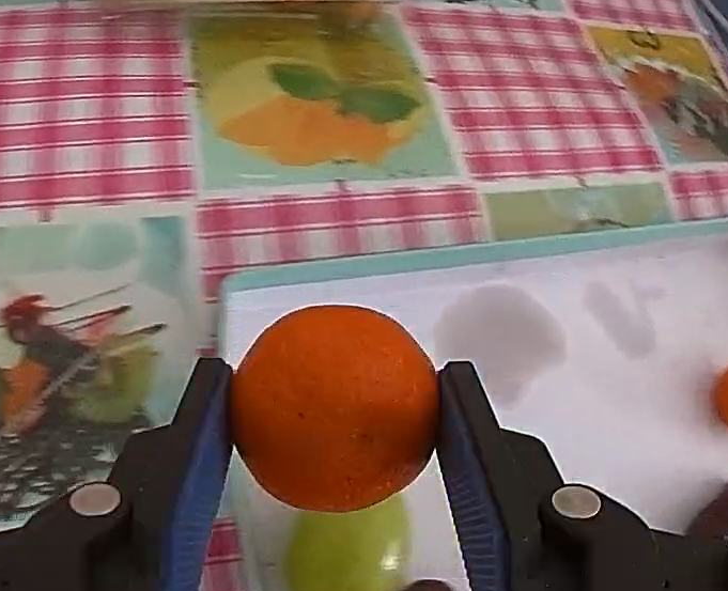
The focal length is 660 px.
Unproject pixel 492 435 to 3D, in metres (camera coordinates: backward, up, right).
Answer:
(-0.106, -0.023, 0.021)

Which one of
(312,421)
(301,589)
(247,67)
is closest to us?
(312,421)

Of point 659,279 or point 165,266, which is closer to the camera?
point 165,266

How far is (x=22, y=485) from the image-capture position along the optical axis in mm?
205

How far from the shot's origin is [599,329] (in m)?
0.286

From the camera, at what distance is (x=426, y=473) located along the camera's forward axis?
0.243m

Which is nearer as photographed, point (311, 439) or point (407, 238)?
point (311, 439)

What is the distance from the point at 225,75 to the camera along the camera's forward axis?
28.6 cm

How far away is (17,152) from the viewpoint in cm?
24.3

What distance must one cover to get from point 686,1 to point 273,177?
36.9cm

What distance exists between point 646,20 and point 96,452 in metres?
0.425

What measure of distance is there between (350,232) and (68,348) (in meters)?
0.122

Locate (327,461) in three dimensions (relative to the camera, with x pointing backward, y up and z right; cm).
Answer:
(-11.2, -2.9, -0.6)

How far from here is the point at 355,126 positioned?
11.44 inches

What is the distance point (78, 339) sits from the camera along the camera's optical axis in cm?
23.0

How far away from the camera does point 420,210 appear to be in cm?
28.1

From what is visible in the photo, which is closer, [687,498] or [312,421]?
[312,421]

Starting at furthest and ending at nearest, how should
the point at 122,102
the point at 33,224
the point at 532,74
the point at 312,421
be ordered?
the point at 532,74
the point at 122,102
the point at 33,224
the point at 312,421

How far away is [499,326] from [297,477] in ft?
0.570

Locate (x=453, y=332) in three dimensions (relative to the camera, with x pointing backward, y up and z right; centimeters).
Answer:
(-26.6, -1.6, 3.6)

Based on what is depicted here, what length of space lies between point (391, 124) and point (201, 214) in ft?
0.327

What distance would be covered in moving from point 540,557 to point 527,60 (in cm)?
31.6

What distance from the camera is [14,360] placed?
22.0cm
